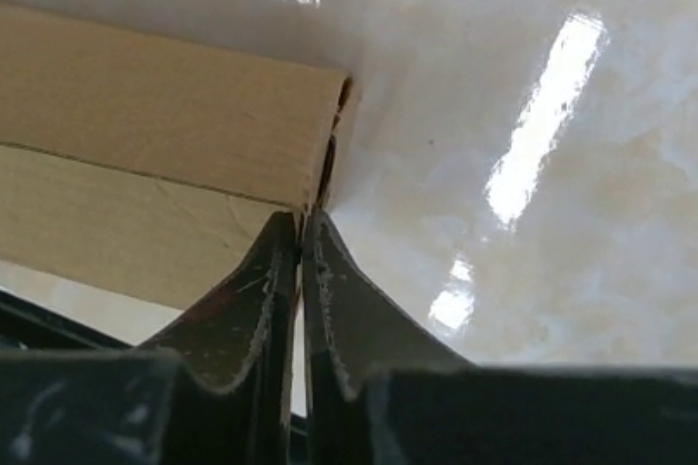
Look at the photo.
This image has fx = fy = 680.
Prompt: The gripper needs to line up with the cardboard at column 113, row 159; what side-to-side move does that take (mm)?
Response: From here, 44 mm to the left.

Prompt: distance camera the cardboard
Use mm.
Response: 159 mm or so.

